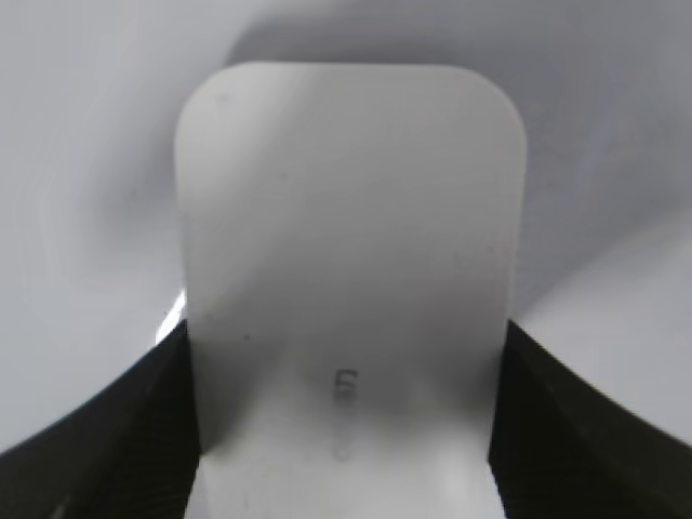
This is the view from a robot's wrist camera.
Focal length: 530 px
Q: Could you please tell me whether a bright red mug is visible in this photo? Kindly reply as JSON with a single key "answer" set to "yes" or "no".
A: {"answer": "no"}
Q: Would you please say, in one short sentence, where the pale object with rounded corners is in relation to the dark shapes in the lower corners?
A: The pale object is between the two dark shapes.
Q: need distance the spot at column 346, row 250 to the spot at pixel column 666, row 428
A: 13.2 cm.
Q: Checking: how far is the spot at column 346, row 250 from my camera right now?
A: 10.0 cm.
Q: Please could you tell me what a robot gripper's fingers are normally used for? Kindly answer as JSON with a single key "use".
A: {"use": "grasping and holding objects"}
Q: How much more remote from the camera is the spot at pixel column 7, row 273 than the spot at pixel column 491, row 45?
A: 2.7 cm.
